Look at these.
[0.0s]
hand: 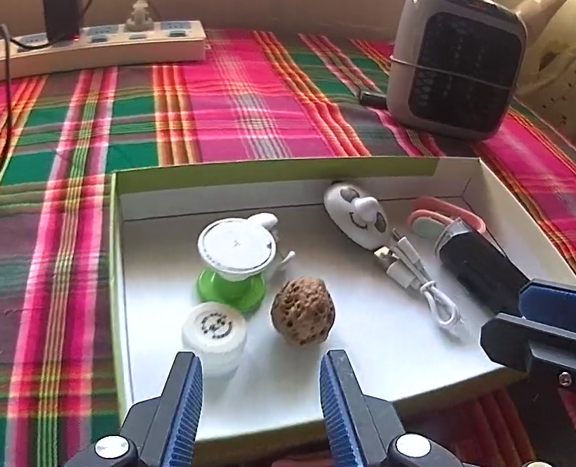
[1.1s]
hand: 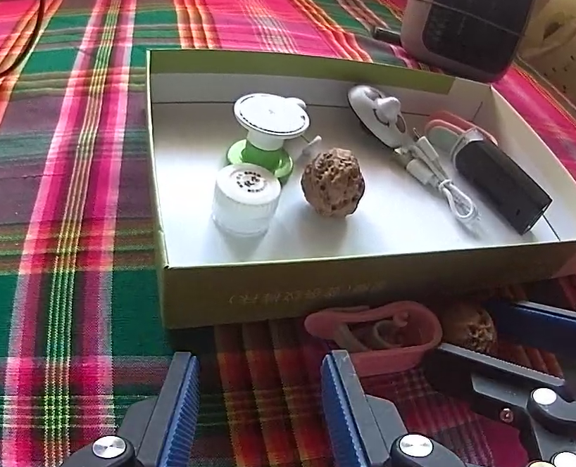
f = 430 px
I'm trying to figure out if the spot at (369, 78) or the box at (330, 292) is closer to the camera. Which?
the box at (330, 292)
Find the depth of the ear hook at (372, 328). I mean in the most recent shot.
~0.15 meters
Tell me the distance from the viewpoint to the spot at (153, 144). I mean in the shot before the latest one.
~0.30 meters
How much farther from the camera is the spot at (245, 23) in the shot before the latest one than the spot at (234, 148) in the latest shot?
0.35 meters
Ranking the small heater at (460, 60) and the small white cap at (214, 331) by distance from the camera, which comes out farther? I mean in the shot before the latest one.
the small heater
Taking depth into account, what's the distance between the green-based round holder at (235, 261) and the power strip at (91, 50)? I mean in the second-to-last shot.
~0.33 meters
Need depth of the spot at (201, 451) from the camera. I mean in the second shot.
~0.12 meters
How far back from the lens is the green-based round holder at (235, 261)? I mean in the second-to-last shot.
~0.18 meters
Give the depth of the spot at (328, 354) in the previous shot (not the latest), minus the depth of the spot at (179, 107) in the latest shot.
-0.12 meters
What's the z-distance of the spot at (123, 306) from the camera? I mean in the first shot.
~0.18 meters
